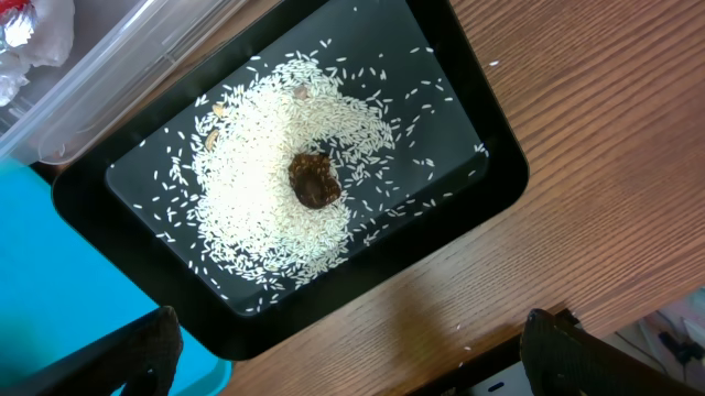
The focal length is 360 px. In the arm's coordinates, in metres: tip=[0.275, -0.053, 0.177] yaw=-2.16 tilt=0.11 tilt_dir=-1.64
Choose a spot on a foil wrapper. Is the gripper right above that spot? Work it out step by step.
Foil wrapper: pixel (25, 25)
Where the gripper would land: (327, 153)
Error right in the image ≈ -0.138 m
Error up in the image ≈ 0.080 m
Image right, in the arm's axes = (cos(yaw), sin(yaw)) = (cos(-2.16), sin(-2.16)) = (-0.556, -0.831)
Image up, in the arm's axes = (-sin(yaw), cos(yaw)) = (0.831, -0.556)
Move = error right * image right + error up * image up = -0.138 * (-0.556, -0.831) + 0.080 * (0.831, -0.556) = (0.143, 0.070) m
Goal = tip + move = (0.275, -0.053) + (0.143, 0.070) = (0.418, 0.017) m
Length of the move = sqrt(0.143^2 + 0.070^2) = 0.159 m
Lined up (within 0.02 m)? 0.159 >= 0.02, so no
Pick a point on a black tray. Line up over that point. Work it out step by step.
Black tray: pixel (486, 177)
Where the gripper would land: (327, 153)
Error right in the image ≈ 0.124 m
Error up in the image ≈ -0.022 m
Image right, in the arm's axes = (cos(yaw), sin(yaw)) = (cos(-2.16), sin(-2.16)) = (-0.556, -0.831)
Image up, in the arm's axes = (-sin(yaw), cos(yaw)) = (0.831, -0.556)
Move = error right * image right + error up * image up = 0.124 * (-0.556, -0.831) + (-0.022) * (0.831, -0.556) = (-0.087, -0.091) m
Goal = tip + move = (0.275, -0.053) + (-0.087, -0.091) = (0.188, -0.144) m
Length of the move = sqrt((-0.087)^2 + (-0.091)^2) = 0.126 m
Lined up before the move (within 0.02 m)? 0.126 >= 0.02, so no
